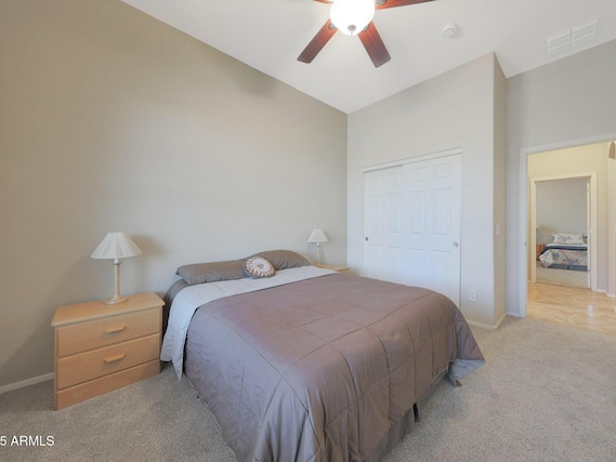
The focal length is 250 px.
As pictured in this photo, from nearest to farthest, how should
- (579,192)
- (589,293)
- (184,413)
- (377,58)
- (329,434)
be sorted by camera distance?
(329,434)
(184,413)
(377,58)
(589,293)
(579,192)

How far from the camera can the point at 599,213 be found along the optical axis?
375cm

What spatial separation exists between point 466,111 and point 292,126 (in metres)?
2.06

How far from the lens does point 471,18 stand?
2121 mm

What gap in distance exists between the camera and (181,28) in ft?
8.11

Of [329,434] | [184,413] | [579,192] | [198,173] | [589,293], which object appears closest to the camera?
[329,434]

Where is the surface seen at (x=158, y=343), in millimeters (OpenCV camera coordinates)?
(-1105, 842, 1966)

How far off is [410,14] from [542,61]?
182 cm

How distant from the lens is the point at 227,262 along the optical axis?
2.59m

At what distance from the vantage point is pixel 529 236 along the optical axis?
4.65 metres

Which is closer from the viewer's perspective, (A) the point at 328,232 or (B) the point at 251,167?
(B) the point at 251,167

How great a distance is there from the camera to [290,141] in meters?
3.34

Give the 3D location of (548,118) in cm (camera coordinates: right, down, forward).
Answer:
(273, -127, 269)

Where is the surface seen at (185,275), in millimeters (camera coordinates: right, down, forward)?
(-1050, 386, 2272)

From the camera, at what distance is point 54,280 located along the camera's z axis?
1.96 metres

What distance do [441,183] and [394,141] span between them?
2.96ft

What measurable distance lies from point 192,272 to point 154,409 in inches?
38.9

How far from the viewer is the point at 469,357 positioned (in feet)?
5.50

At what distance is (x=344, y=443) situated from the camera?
96 cm

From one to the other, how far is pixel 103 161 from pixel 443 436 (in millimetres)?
2995

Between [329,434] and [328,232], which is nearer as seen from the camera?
[329,434]

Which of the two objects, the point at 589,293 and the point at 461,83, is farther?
the point at 589,293

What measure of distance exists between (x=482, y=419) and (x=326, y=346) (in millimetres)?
1165
